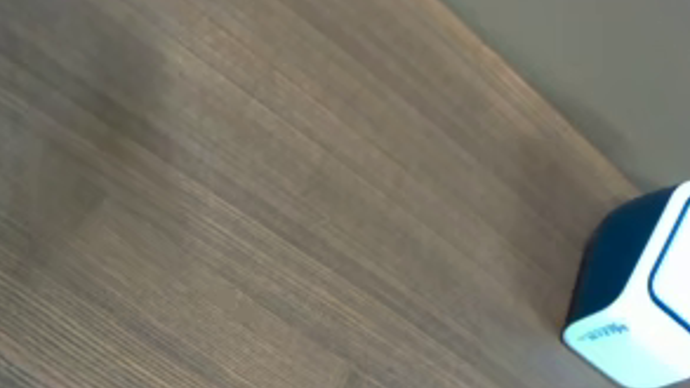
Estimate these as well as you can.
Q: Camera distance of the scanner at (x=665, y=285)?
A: About 0.490 meters.
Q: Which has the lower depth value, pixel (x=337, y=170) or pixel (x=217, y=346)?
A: Pixel (x=217, y=346).
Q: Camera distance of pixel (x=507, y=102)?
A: About 0.572 meters.
